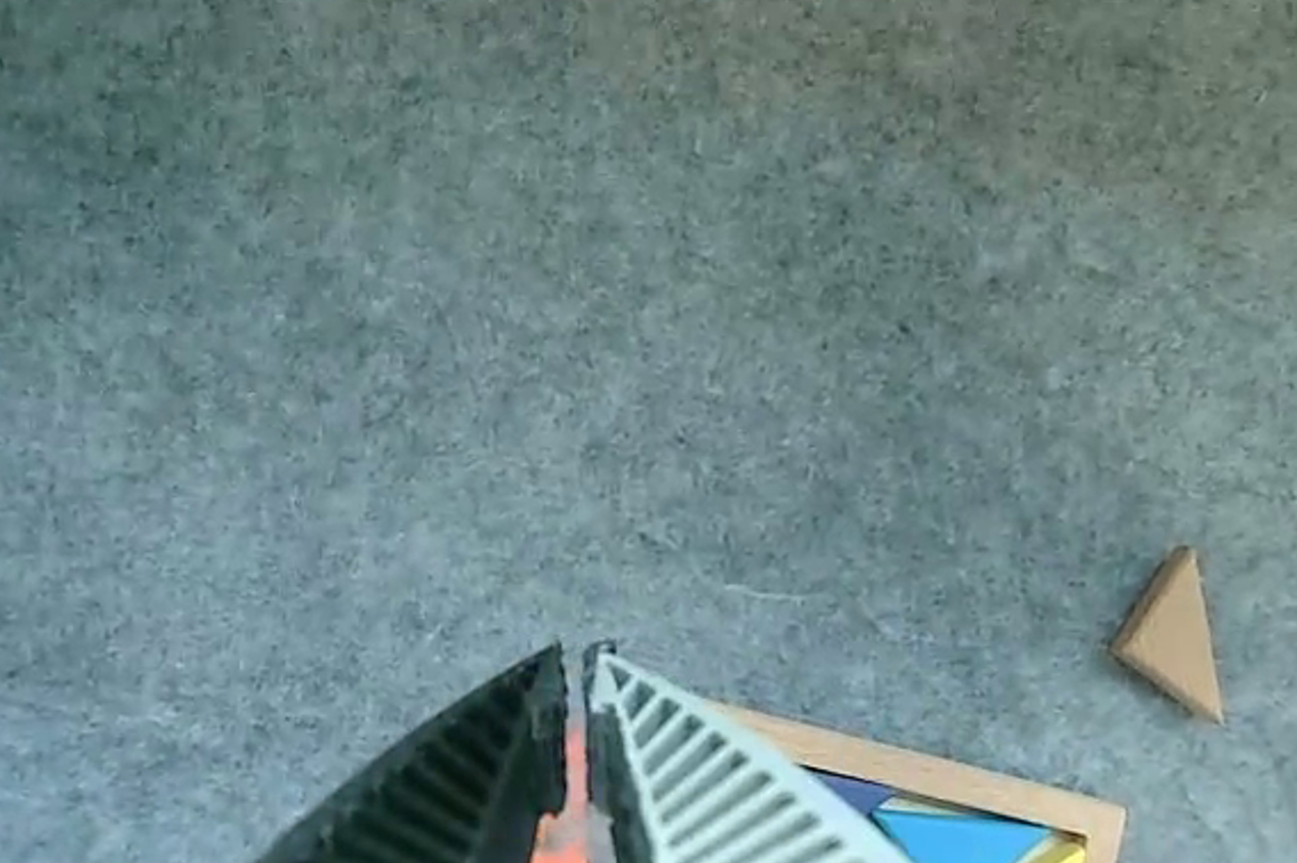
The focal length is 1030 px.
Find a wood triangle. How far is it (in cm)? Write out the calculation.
Position in the image: (1172, 638)
Endpoints: (1110, 649), (1211, 632)
Size in pixels = √((1211 - 1110)² + (649 - 632)²) = 102 px
Physical size ≈ 2.7 cm
Depth = focal length · physical size / size in pixels = 1030 · 2.7 / 102 = 27.3 cm
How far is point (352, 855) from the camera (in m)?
0.09
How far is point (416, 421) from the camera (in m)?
0.27
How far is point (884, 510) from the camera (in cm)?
27.9
